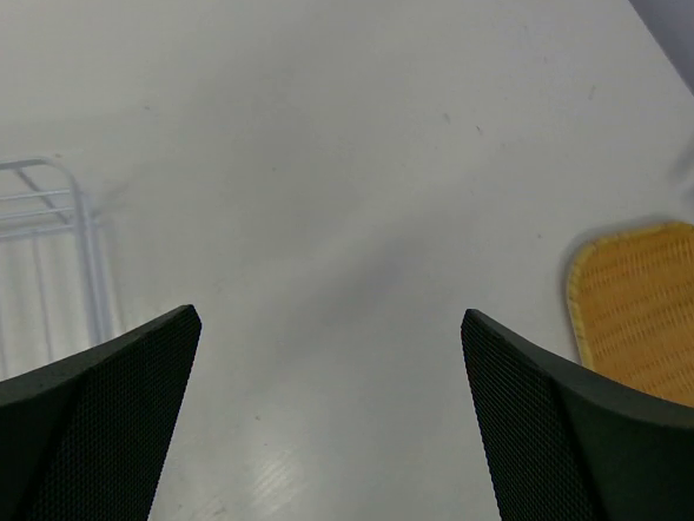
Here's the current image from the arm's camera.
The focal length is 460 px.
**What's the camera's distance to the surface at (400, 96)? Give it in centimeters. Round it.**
45 cm

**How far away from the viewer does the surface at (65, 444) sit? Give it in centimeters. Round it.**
8 cm

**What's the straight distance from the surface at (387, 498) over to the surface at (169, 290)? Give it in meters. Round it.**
0.26 m

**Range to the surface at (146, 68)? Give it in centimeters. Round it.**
40 cm

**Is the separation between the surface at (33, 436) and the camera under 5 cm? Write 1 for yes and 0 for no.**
0

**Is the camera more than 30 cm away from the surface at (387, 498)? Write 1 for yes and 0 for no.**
1

